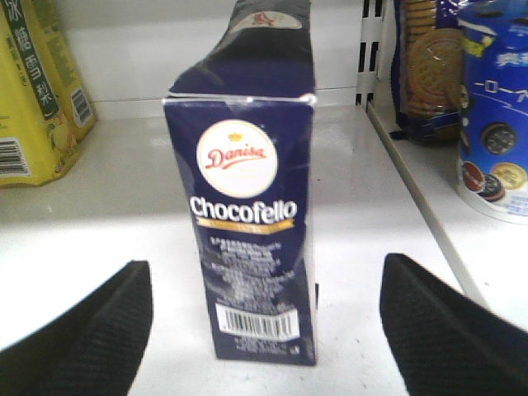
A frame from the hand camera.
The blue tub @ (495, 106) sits 17 centimetres from the gripper's fingertips.
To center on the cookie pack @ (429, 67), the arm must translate right.
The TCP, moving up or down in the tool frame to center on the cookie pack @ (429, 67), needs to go 4 centimetres up.
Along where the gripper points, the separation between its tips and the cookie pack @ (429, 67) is 21 centimetres.
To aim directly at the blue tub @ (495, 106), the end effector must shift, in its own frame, up.
